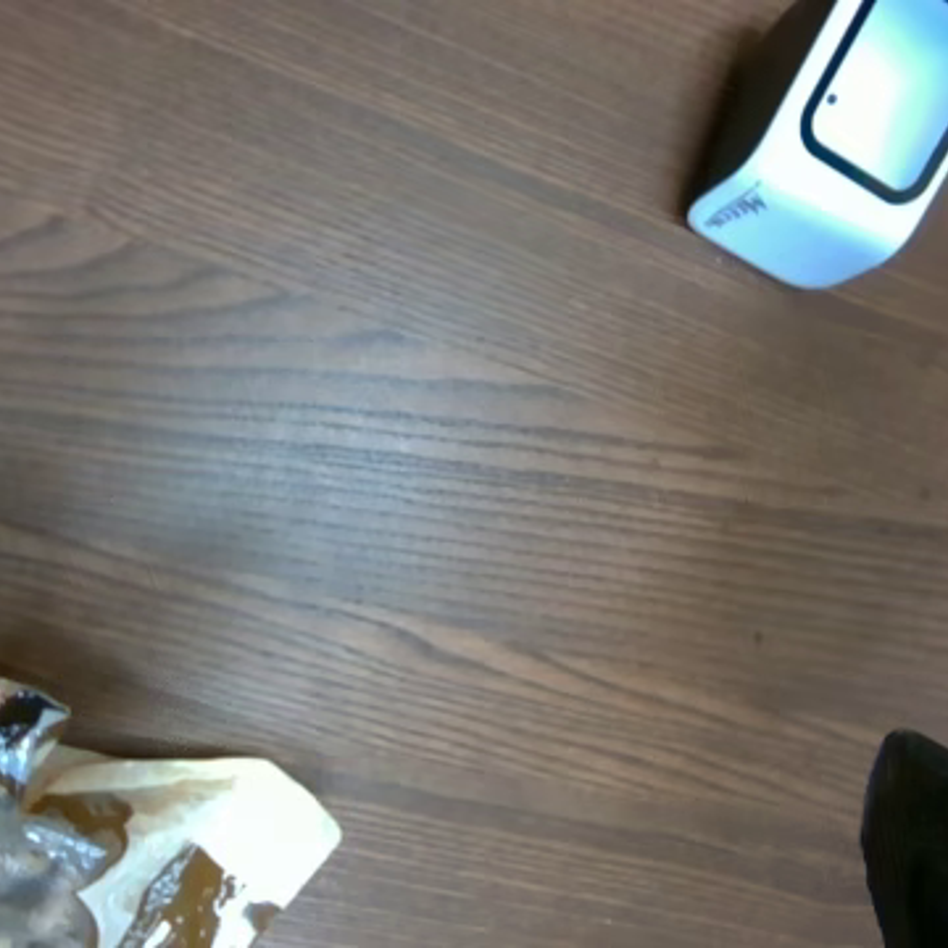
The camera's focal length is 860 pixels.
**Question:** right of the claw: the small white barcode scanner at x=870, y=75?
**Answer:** yes

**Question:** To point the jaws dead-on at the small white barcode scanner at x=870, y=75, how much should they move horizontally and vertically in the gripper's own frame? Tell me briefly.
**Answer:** It's 7.8 inches right and 2.6 inches up.

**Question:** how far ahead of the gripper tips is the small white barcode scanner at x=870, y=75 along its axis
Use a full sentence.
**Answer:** Only counting the approach direction, the small white barcode scanner at x=870, y=75 is forward of the fingertip plane by 13.1 inches.

